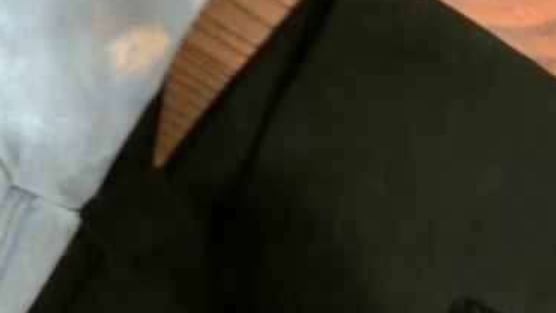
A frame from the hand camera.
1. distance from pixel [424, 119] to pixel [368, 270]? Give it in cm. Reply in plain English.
They're about 5.9 cm apart.
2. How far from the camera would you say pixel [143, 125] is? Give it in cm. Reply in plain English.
Pixel [143, 125] sits about 16.4 cm away.
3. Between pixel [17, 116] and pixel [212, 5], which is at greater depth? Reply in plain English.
That would be pixel [212, 5].
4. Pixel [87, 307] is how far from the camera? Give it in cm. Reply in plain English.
Maybe 17.3 cm.
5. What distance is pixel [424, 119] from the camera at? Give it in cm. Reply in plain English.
18.4 cm, roughly.
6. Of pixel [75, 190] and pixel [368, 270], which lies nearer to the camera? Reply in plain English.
Pixel [75, 190] is nearer the lens.
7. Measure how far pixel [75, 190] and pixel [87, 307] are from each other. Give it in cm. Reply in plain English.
Estimated: 5.1 cm.
